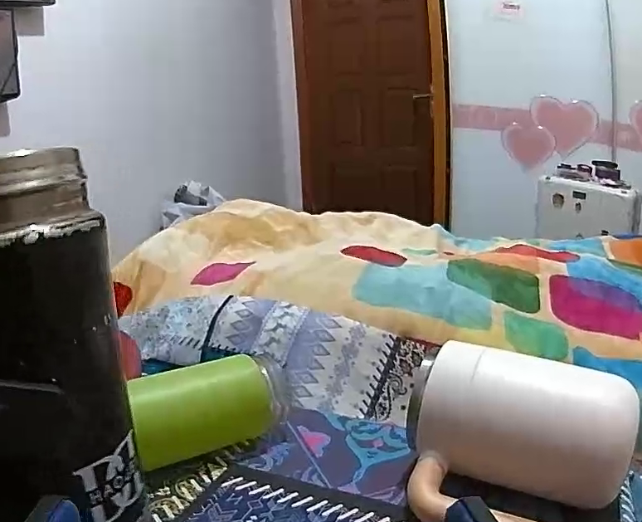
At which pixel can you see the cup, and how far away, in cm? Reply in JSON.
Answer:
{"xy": [39, 305], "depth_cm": 11.2}

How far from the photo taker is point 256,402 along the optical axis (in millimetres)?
333

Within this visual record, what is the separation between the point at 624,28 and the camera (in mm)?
1658

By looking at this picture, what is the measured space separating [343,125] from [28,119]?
184.0 centimetres

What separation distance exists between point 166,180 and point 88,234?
2.02 metres

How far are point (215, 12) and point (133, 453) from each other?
253.6 cm

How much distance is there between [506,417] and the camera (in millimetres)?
267

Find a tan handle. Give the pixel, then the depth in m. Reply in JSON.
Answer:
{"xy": [430, 492], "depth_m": 0.267}

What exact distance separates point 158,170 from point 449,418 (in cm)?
190.5

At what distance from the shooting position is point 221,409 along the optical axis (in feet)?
1.05

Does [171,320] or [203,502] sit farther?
[171,320]

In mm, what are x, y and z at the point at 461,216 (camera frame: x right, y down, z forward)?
(603, -208, 2158)

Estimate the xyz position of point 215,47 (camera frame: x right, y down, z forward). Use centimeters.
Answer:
(-47.0, -105.1, 230.4)

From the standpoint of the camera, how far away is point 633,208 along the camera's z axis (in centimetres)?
150.2

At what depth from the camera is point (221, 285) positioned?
0.71 m

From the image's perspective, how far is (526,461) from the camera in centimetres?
25.9

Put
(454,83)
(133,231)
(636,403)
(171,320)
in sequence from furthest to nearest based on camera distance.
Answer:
(454,83)
(133,231)
(171,320)
(636,403)

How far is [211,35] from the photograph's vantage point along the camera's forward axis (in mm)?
2259

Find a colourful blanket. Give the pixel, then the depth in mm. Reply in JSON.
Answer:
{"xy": [606, 319], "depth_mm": 657}

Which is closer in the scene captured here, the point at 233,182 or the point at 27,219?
the point at 27,219
